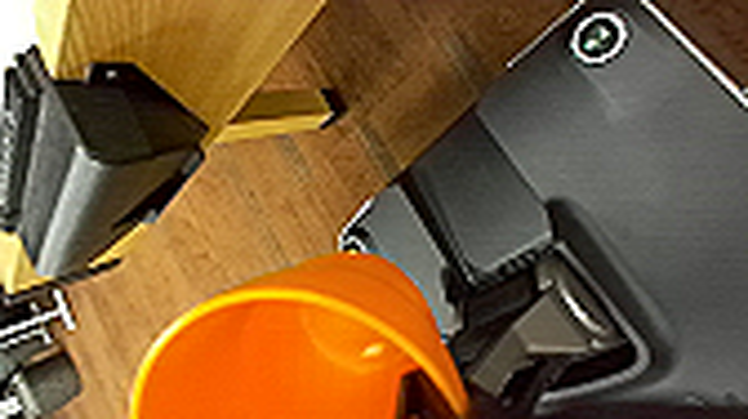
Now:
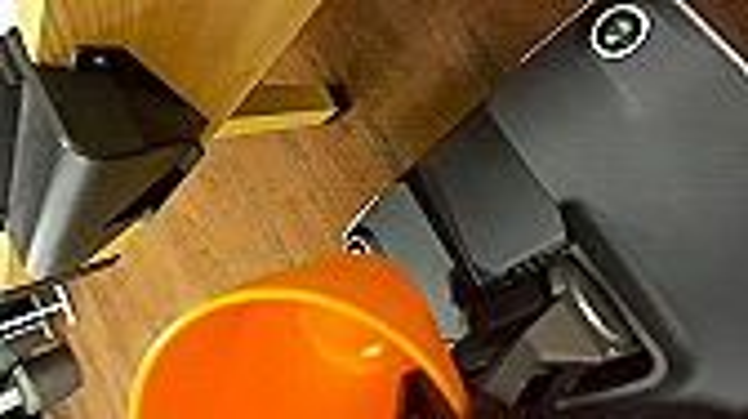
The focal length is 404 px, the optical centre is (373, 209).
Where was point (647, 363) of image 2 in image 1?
[630, 354]
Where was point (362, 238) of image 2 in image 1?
[358, 238]
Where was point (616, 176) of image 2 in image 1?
[599, 175]
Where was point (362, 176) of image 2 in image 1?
[358, 179]
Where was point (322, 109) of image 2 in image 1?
[319, 113]
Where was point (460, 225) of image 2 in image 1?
[453, 225]
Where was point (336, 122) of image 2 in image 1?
[331, 126]
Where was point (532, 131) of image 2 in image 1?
[518, 133]
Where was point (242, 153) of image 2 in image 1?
[241, 158]
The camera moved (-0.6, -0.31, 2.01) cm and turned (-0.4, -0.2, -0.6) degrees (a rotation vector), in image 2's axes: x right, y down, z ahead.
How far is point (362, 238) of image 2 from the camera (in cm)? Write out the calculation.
In image 1: (358, 238)
Lens distortion: small
Corrected for the turn = (358, 238) rotated by (0.4, 0.2, 0.6) degrees = (359, 235)
Disparity in x = 359 - 362 = -3 px, too small to triangulate
Depth ≈ 78.1 cm
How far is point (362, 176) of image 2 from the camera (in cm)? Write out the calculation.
In image 1: (358, 179)
Lens distortion: small
Corrected for the turn = (358, 179) rotated by (0.4, 0.2, 0.6) degrees = (360, 176)
Disparity in x = 360 - 362 = -2 px, too small to triangulate
Depth ≈ 110.8 cm
